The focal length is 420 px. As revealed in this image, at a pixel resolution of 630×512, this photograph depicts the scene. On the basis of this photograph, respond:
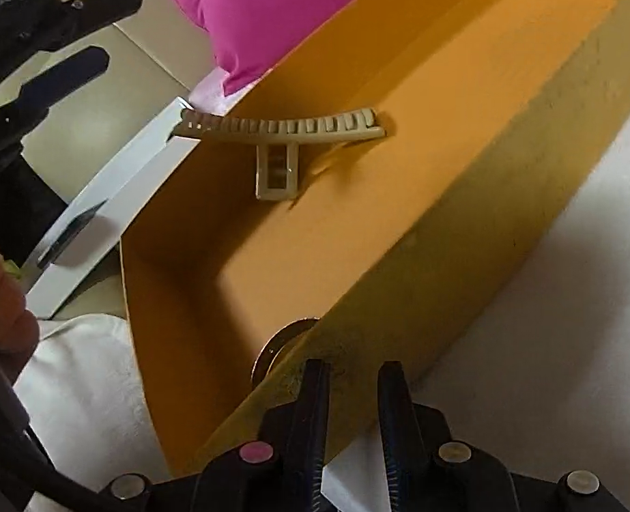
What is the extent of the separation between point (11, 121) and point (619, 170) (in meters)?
0.29

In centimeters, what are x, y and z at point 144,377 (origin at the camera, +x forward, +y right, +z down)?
(16.1, -7.2, 5.1)

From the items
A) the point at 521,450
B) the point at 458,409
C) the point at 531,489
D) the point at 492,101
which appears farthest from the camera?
the point at 492,101

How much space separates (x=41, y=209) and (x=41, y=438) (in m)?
0.41

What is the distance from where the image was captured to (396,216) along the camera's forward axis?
0.669 ft

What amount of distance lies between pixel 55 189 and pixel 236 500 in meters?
0.64

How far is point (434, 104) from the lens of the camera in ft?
0.78

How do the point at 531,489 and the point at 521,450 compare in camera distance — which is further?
the point at 521,450

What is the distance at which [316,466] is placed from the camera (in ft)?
0.26

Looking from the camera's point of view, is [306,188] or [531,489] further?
[306,188]

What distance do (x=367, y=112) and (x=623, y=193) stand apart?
162 mm

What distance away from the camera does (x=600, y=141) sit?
15.0cm

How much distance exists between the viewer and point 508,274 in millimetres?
157

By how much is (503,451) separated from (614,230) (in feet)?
0.32

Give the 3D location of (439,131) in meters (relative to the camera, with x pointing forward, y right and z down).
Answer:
(0.221, 0.069, -0.070)

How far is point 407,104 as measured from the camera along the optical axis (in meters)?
0.25

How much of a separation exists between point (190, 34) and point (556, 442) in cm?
59.8

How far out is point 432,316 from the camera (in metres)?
0.14

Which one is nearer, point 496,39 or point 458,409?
point 458,409

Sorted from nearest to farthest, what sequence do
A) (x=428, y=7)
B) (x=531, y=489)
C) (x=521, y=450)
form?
(x=531, y=489) < (x=521, y=450) < (x=428, y=7)

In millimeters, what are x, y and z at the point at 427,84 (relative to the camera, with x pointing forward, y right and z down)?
(253, 73, -113)

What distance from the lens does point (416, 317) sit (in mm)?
139

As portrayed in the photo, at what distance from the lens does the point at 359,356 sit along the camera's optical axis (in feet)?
0.44
